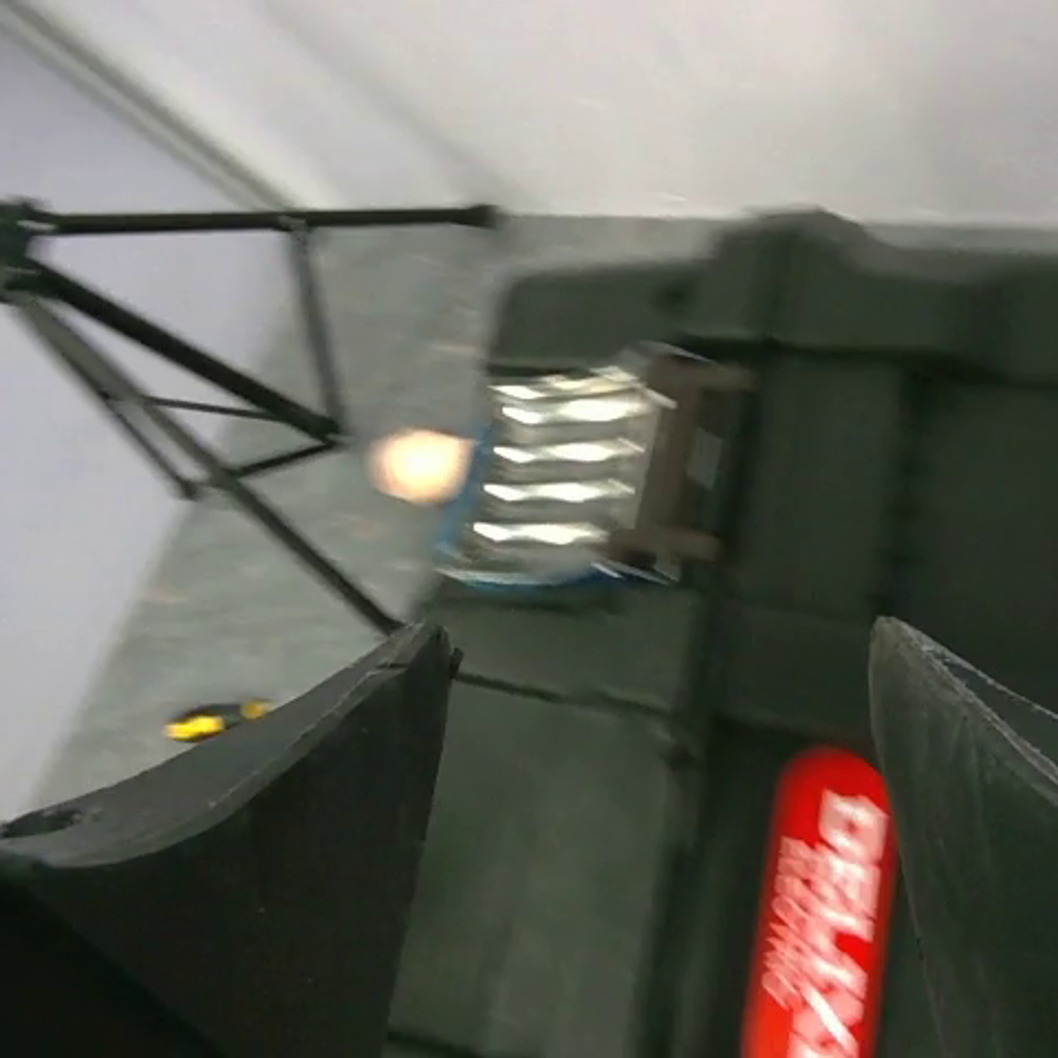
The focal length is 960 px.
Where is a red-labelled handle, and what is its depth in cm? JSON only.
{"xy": [816, 975], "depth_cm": 20.9}
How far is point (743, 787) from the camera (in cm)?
22.4
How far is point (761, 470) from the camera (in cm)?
24.6
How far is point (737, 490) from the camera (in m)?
0.246
